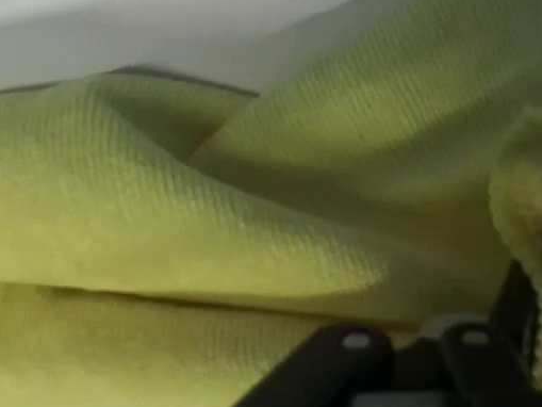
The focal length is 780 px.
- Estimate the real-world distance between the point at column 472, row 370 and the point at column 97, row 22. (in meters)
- 0.137 m
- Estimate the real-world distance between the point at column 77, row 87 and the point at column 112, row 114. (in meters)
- 0.013 m
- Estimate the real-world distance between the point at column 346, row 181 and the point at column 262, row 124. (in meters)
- 0.025 m
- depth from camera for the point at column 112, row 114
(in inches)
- Somewhere near 7.2 in.
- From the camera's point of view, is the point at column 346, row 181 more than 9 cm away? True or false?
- true
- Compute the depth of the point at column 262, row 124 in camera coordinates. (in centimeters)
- Around 19.3 cm.
